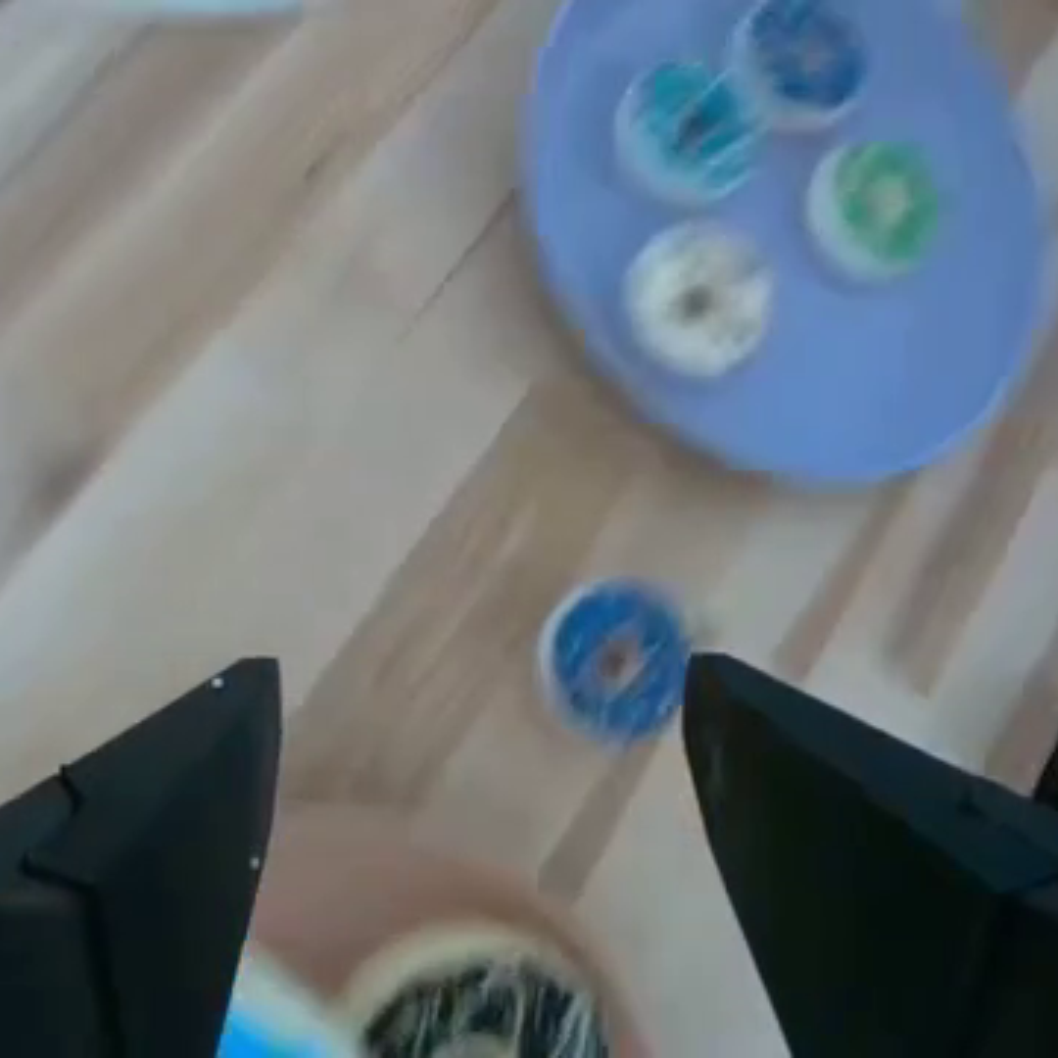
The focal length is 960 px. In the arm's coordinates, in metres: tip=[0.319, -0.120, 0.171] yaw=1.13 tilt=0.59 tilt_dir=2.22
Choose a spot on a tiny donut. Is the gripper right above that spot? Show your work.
Tiny donut: at (615, 653)
Going straight down, the gripper lands at: (259, 704)
Error right in the picture ≈ 0.103 m
Error up in the picture ≈ 0.014 m
Picture right, in the arm's axes = (cos(yaw), sin(yaw)) = (cos(1.13), sin(1.13)) = (0.427, 0.904)
Picture up, in the arm's axes = (-sin(yaw), cos(yaw)) = (-0.904, 0.427)
Move = error right × picture right + error up × picture up = 0.103 × (0.427, 0.904) + 0.014 × (-0.904, 0.427) = (0.031, 0.099) m
Target = tip + move = (0.319, -0.120) + (0.031, 0.099) = (0.350, -0.021) m
Length of the move = √(0.031² + 0.099²) = 0.104 m
Lined up (within 0.02 m)? 0.104 ≥ 0.02, so no
